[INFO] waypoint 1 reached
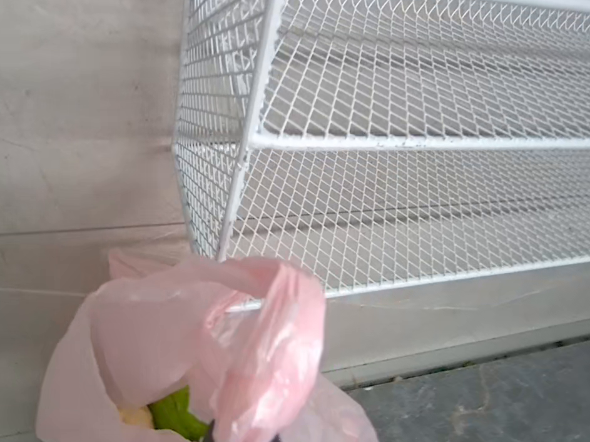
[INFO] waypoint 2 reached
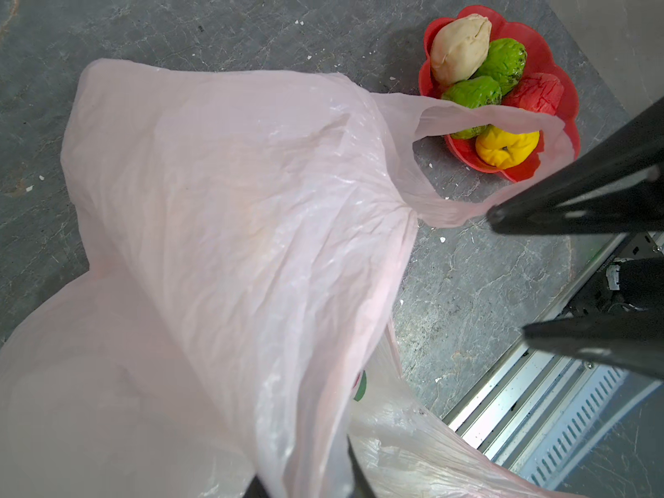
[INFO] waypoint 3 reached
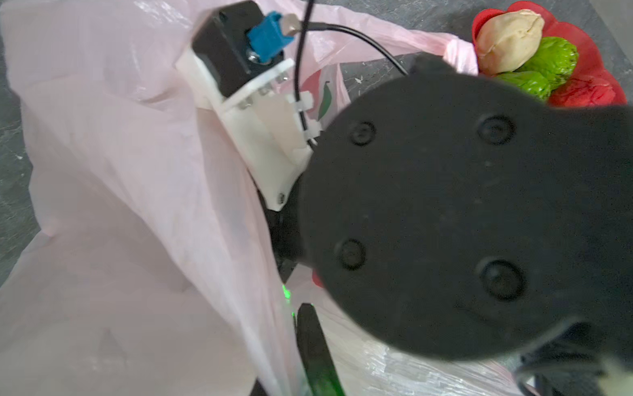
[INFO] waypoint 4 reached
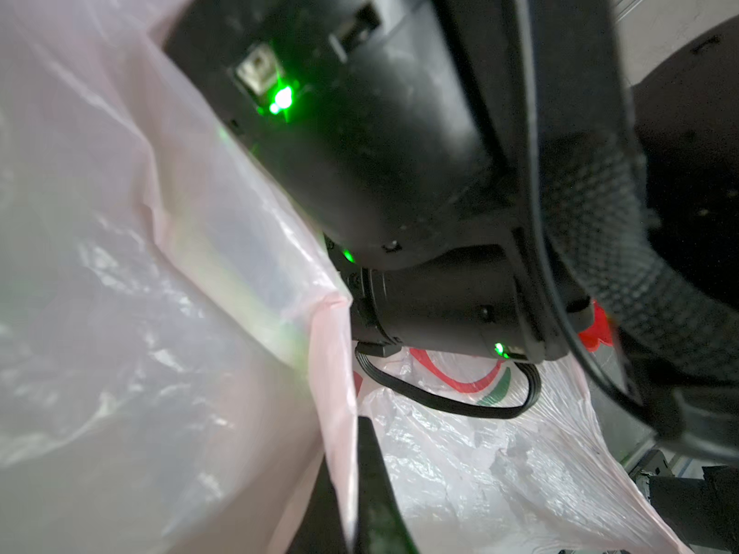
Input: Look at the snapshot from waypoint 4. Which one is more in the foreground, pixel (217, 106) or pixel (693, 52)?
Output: pixel (217, 106)
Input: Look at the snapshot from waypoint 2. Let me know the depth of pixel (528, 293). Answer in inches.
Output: 15.9 inches
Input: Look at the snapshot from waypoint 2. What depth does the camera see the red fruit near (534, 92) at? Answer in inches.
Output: 15.1 inches
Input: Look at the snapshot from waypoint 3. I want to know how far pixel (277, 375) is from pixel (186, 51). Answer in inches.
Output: 4.5 inches
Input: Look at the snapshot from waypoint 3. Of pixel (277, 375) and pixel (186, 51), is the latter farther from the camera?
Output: yep
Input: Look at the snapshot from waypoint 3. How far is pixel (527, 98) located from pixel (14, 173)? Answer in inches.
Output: 14.7 inches
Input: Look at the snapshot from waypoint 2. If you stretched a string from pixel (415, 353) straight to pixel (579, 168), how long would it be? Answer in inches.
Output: 10.8 inches
